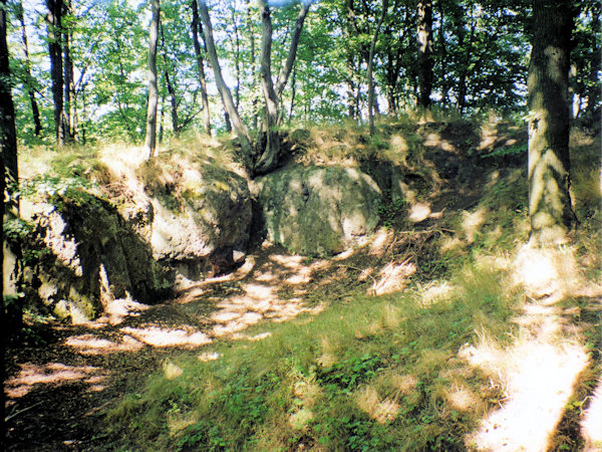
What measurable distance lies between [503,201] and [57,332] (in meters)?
9.20

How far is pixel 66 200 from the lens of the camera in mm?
6625

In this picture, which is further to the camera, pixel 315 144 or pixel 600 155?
pixel 315 144

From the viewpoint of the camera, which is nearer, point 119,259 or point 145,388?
point 145,388

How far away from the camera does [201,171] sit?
9.53 m

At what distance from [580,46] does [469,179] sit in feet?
34.1

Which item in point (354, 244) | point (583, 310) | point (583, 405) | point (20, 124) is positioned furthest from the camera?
point (20, 124)

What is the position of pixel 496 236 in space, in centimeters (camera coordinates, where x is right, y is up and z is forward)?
(390, -21, 652)

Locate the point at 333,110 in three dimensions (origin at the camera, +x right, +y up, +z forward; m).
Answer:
(2.02, 7.13, 20.22)

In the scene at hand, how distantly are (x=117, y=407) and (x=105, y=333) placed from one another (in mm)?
2459

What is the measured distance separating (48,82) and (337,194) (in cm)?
1341

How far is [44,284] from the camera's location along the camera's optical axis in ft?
19.3

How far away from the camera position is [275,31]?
59.7ft

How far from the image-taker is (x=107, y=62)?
615 inches

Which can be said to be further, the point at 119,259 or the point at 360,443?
the point at 119,259

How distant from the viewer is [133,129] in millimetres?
19344

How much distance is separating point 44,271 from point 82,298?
835mm

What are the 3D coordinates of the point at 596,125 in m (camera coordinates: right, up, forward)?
(7.18, 2.45, 7.91)

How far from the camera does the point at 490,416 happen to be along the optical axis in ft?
8.49

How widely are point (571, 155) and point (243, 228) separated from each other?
26.8 feet

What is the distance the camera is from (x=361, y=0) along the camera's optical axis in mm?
14789

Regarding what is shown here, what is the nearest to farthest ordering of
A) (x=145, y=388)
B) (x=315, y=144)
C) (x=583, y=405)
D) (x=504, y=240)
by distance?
1. (x=583, y=405)
2. (x=145, y=388)
3. (x=504, y=240)
4. (x=315, y=144)

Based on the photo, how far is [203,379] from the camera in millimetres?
4246
